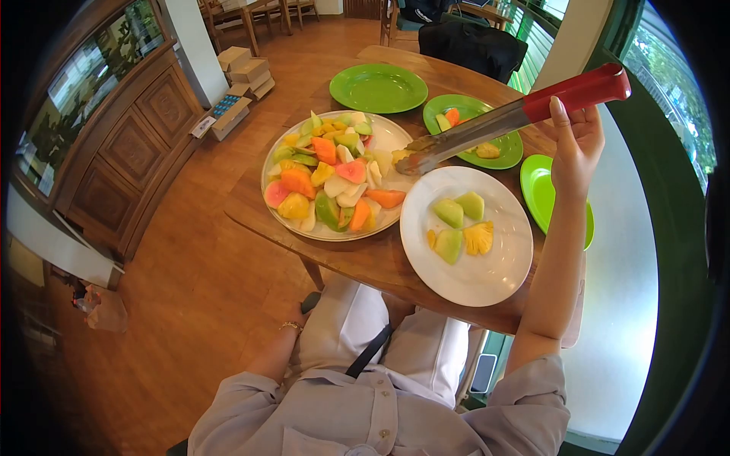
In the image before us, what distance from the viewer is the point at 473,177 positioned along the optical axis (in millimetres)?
355

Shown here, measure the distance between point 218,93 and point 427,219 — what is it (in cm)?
217.2

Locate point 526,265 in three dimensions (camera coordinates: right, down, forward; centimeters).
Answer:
(23.8, 5.8, 28.5)

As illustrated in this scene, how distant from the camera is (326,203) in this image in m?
0.315

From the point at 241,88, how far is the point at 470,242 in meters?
2.000

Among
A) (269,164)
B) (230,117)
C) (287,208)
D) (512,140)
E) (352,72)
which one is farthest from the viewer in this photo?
(230,117)

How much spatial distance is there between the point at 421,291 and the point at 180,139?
1921mm

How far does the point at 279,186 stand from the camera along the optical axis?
0.328 meters

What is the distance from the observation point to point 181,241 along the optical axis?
113.0cm

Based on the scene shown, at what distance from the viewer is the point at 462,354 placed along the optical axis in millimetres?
469

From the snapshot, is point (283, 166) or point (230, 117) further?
point (230, 117)

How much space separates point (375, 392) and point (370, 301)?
0.271 metres

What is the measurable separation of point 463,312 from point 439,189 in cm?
18.8

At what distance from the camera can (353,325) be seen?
0.463 meters

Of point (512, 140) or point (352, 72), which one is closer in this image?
point (512, 140)

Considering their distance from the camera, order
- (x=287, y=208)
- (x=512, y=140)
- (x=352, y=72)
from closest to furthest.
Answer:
(x=287, y=208) < (x=512, y=140) < (x=352, y=72)

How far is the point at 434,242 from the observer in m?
0.320

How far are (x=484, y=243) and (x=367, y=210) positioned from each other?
179mm

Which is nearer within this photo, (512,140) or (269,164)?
(269,164)

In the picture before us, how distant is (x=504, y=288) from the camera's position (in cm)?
27.5

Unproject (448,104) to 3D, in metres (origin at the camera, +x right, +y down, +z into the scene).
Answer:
(0.174, -0.259, 0.429)

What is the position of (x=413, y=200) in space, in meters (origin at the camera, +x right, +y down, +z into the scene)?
(0.065, -0.036, 0.322)

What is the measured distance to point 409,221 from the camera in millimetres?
313
